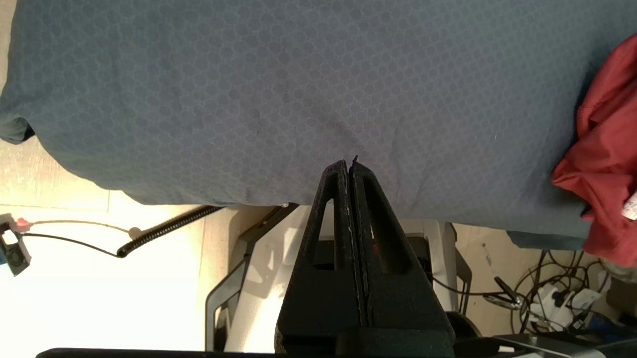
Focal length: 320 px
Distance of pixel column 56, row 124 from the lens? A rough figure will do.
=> 18 cm, roughly.
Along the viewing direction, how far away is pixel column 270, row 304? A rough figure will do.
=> Around 57 cm.
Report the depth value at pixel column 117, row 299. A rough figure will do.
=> 73 cm from the camera.
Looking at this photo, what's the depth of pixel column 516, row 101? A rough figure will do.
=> About 26 cm from the camera.
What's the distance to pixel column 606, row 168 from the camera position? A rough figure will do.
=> It's 26 cm away.
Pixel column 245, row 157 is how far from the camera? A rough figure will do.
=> The depth is 21 cm.
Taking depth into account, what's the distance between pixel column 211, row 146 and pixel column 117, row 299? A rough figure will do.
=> I get 71 cm.
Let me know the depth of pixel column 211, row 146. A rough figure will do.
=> I'd say 20 cm.
